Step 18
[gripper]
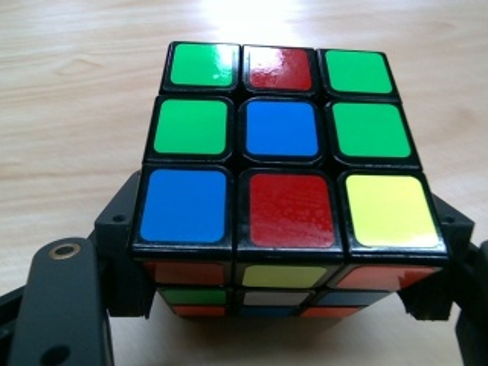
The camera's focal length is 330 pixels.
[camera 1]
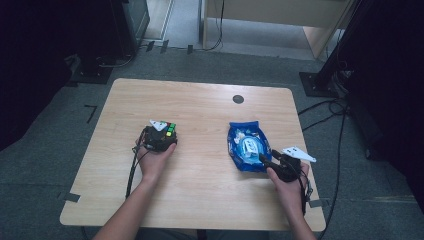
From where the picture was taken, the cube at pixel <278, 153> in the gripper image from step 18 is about 6.8cm away.
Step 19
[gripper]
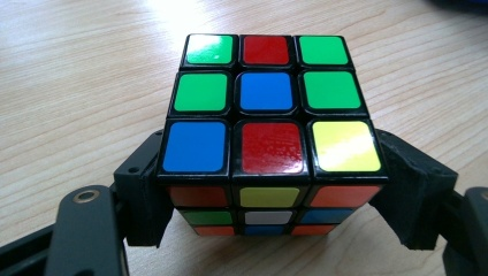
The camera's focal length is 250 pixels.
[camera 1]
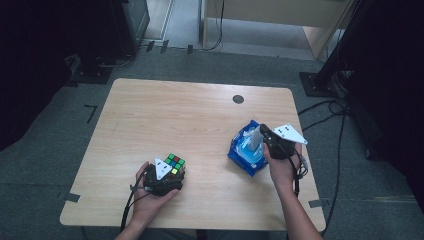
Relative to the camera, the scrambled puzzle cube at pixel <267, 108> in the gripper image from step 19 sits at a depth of 6.5cm.
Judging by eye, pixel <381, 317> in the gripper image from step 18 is 10.7cm from the camera.
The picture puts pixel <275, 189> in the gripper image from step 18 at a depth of 6.4cm.
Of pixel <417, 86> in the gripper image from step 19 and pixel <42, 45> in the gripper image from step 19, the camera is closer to pixel <417, 86> in the gripper image from step 19.
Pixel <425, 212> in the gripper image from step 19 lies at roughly 6.4cm from the camera.
